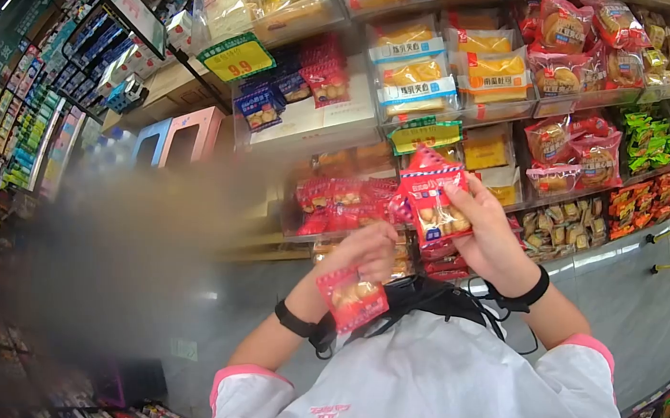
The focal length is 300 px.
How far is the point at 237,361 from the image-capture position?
1.283 feet

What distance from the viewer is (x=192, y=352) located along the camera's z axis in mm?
1656

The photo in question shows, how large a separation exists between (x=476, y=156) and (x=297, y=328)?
515mm

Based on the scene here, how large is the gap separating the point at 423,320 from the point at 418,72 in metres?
0.416

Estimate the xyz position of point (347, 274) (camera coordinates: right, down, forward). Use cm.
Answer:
(1.4, 8.0, 35.4)

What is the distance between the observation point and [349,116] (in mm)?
568

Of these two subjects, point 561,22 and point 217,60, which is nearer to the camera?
point 561,22

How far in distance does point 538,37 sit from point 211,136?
0.782 meters

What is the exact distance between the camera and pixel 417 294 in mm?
463

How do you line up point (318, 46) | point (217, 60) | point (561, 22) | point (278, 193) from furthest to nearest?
point (278, 193), point (318, 46), point (217, 60), point (561, 22)

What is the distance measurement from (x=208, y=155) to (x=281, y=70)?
291mm

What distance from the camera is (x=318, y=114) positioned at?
0.590m

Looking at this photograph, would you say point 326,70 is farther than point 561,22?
Yes

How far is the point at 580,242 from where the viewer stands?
24.57 inches

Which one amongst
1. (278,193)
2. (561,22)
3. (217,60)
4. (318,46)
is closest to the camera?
(561,22)

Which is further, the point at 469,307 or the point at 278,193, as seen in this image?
the point at 278,193

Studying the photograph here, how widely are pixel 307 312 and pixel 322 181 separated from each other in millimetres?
427

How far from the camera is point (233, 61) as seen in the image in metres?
0.485

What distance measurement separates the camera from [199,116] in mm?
741

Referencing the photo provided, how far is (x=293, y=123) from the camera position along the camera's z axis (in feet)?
1.987

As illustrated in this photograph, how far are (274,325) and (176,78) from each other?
29.25 inches

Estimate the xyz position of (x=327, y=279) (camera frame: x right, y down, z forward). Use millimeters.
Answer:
(-9, 85, 346)

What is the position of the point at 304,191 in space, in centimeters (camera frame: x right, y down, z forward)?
(-8.0, -4.5, 77.1)
